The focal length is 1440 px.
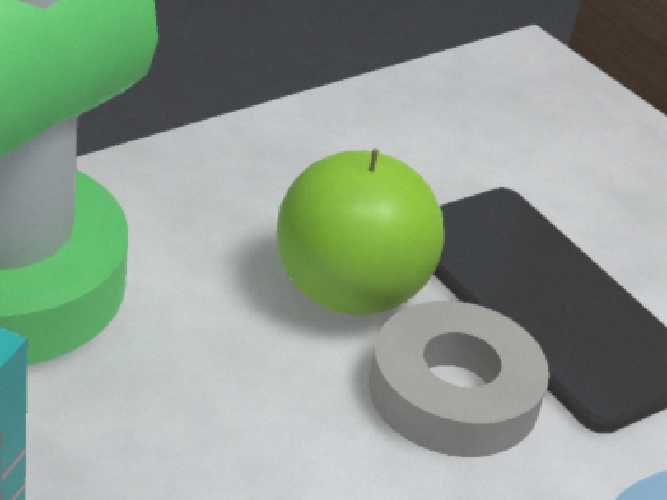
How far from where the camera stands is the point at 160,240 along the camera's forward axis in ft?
2.107

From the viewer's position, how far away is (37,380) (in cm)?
56.6

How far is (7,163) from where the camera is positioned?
530 millimetres

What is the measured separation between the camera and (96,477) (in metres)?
0.532

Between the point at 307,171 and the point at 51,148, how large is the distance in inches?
4.49

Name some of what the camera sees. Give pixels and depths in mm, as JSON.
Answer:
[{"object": "phone", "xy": [567, 311], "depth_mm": 629}]

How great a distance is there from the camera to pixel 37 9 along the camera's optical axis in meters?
0.495

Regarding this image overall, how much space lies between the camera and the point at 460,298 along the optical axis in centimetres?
63.5

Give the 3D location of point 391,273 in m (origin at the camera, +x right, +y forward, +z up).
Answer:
(0.023, 0.584, -0.010)

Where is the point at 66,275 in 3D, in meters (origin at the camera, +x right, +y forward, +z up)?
(-0.103, 0.563, -0.010)

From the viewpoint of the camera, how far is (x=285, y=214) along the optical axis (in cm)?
59.7

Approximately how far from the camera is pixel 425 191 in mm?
598
